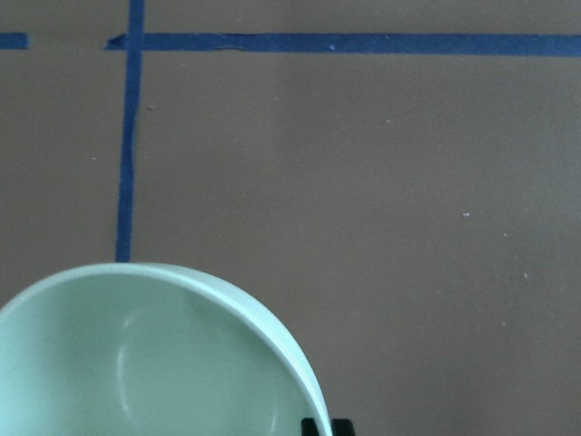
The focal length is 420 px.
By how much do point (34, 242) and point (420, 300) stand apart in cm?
23.2

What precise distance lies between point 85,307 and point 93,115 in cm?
12.2

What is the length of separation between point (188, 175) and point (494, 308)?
176mm

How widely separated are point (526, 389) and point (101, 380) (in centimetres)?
20.3

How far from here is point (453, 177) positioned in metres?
0.210

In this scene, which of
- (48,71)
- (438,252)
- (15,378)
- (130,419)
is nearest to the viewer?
(15,378)

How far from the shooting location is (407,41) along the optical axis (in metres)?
0.211

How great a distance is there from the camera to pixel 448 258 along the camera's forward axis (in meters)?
0.212

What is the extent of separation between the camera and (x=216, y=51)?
23.1 cm

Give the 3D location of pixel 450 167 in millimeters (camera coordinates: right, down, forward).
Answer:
(79, -25, 210)

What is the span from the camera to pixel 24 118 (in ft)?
0.848

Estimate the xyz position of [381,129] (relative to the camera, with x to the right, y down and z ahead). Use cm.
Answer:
(4.6, -4.5, 21.5)

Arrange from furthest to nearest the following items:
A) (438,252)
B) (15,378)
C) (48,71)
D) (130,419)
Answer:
(48,71) > (438,252) > (130,419) > (15,378)

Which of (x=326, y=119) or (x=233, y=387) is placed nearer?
(x=233, y=387)

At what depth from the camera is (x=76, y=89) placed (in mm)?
250

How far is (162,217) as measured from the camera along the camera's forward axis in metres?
0.242

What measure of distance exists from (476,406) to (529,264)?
0.250 ft

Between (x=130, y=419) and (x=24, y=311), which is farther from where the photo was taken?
(x=130, y=419)

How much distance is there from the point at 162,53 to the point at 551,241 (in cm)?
22.7

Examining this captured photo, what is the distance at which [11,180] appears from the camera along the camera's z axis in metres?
0.262

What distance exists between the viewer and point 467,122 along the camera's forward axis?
0.680 ft

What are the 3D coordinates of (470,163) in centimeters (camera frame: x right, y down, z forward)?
(8.9, -2.6, 20.8)

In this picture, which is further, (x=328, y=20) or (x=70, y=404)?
(x=328, y=20)
